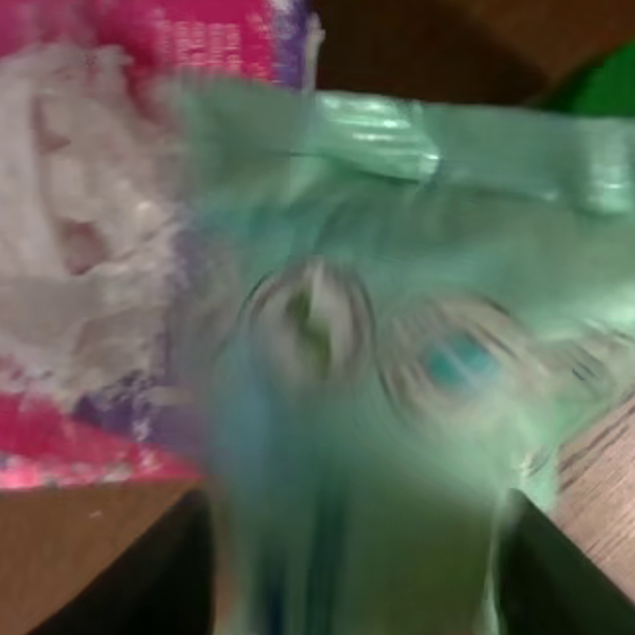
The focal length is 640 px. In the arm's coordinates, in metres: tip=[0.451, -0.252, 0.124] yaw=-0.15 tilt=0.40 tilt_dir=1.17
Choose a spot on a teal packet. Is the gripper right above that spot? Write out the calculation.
Teal packet: pixel (481, 255)
Going straight down, the gripper lands at: (345, 525)
Offset right in the image ≈ 0.029 m
Offset up in the image ≈ 0.041 m
Image right, in the arm's axes = (cos(yaw), sin(yaw)) = (cos(-0.15), sin(-0.15)) = (0.989, -0.149)
Image up, in the arm's axes = (-sin(yaw), cos(yaw)) = (0.149, 0.989)
Move = offset right × image right + offset up × image up = 0.029 × (0.989, -0.149) + 0.041 × (0.149, 0.989) = (0.035, 0.036) m
New position = tip + move = (0.451, -0.252) + (0.035, 0.036) = (0.486, -0.216) m
Length of the move = √(0.035² + 0.036²) = 0.050 m
Lined up (within 0.02 m)? 0.050 ≥ 0.02, so no
